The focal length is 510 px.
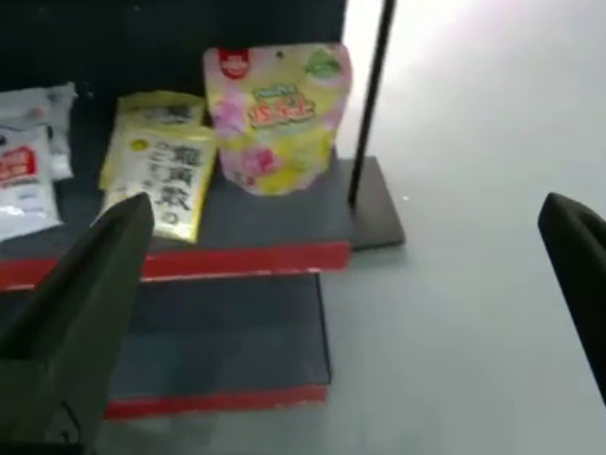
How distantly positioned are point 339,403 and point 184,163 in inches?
24.51

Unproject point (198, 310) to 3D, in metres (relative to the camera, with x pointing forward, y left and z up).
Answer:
(1.040, 0.211, -0.171)

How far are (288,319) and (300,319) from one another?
0.026m

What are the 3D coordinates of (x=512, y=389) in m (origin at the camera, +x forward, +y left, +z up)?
(1.111, -0.463, -0.357)

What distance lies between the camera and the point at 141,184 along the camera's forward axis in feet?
2.203

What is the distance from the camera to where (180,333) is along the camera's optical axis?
101.3 cm

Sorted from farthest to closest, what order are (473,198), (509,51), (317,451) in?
1. (509,51)
2. (473,198)
3. (317,451)

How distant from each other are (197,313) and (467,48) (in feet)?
4.262

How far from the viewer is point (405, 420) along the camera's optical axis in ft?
3.457

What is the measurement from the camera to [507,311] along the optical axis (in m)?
1.215

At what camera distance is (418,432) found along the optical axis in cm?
104.3

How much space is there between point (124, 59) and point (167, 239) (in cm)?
30.2

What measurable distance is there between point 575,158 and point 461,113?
1.217ft

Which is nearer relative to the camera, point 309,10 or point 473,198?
point 309,10

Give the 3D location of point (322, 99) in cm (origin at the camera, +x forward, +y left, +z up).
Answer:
(61.9, -2.5, 15.4)

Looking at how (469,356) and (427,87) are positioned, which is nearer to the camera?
(469,356)

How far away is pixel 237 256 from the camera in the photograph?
0.667m

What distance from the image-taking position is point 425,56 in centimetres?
168.5

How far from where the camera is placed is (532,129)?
5.164 feet

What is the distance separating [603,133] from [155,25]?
1.464 meters

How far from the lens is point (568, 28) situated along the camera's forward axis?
1.839 metres

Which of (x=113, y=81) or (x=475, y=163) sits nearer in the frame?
(x=113, y=81)

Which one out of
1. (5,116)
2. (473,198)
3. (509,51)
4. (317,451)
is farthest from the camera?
(509,51)
